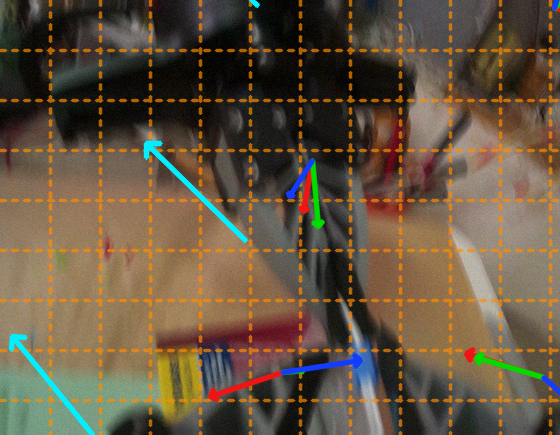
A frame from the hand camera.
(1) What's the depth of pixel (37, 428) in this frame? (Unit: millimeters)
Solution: About 181mm
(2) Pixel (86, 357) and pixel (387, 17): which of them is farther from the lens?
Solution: Pixel (387, 17)
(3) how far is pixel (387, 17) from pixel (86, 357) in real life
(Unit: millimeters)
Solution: About 1386mm
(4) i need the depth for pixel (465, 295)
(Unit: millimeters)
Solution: About 301mm
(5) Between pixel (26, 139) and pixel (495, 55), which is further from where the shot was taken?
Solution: Pixel (26, 139)
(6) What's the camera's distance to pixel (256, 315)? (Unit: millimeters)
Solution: About 253mm
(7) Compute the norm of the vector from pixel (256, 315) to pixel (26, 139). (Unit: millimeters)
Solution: About 1602mm
